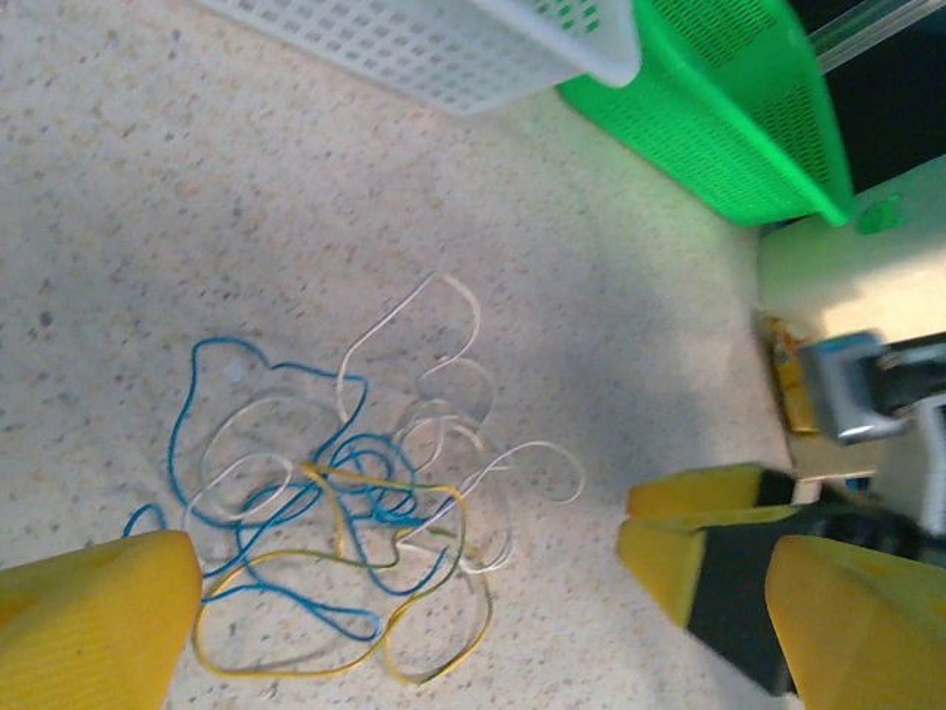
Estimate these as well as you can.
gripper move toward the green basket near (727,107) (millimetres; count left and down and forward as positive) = [-166, -46, +359]
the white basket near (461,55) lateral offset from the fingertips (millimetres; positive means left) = +11
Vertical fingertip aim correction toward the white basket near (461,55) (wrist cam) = up
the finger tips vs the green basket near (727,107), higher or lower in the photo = lower
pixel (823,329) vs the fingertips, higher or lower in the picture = higher
